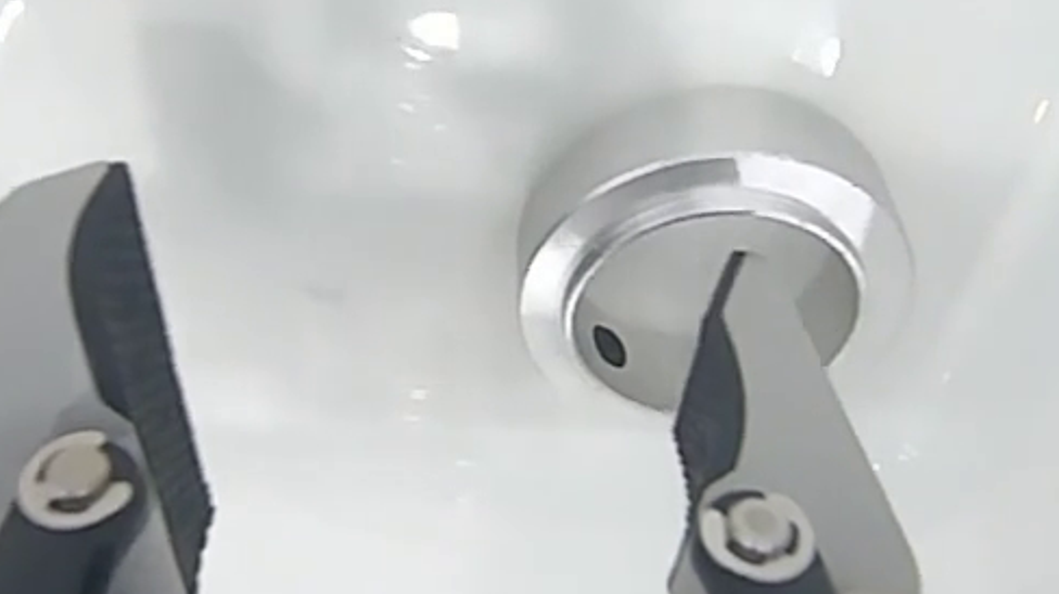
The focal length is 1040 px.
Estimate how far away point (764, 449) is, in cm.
9.8
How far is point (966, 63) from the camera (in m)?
0.122
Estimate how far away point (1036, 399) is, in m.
0.159
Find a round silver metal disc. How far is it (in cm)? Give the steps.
Location: (634, 226)
Endpoints: (521, 295), (886, 190)
Span in the image = sqrt((886 - 521)^2 + (295 - 190)^2) = 380 px
Physical span ≈ 4.6 cm
Depth = focal length * physical span / span in the image = 1040 * 4.6 / 380 = 12.6 cm
